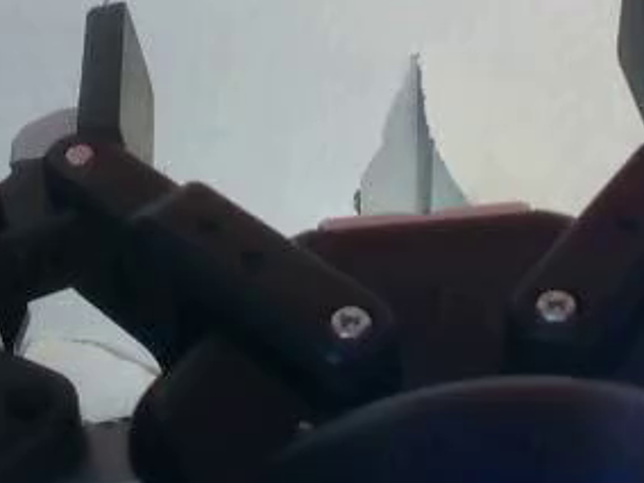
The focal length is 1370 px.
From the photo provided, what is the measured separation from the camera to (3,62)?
0.683 metres

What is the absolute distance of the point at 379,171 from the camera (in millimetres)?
750

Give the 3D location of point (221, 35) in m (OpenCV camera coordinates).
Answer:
(-0.050, -0.102, 0.676)

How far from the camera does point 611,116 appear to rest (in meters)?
0.729

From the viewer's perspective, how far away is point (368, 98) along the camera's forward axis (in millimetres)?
712

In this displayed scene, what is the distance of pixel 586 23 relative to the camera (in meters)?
0.682

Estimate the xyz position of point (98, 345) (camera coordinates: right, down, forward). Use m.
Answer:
(-0.140, 0.066, 0.858)

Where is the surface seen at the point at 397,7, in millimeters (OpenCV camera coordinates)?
(37, -113, 668)

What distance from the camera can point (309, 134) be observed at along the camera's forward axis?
73.0 cm

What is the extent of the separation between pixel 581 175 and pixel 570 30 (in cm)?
10.5

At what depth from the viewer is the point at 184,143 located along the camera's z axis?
73.2 centimetres

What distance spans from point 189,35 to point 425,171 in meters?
0.149

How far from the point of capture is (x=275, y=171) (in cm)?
74.9

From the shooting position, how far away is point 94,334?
85.2 cm
